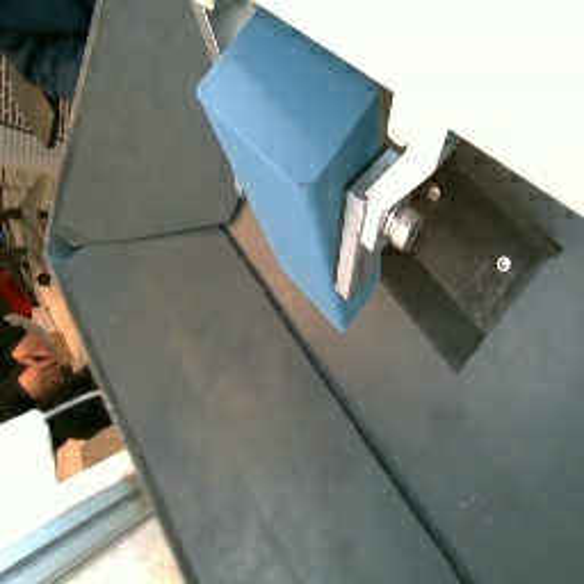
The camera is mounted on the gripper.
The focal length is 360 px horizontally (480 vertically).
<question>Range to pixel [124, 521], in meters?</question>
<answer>0.399</answer>
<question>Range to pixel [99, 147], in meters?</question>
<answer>0.443</answer>
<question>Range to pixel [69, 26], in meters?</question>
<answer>0.642</answer>
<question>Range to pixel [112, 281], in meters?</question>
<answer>0.473</answer>
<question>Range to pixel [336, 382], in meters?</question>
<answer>0.414</answer>
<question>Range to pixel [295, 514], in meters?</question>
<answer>0.365</answer>
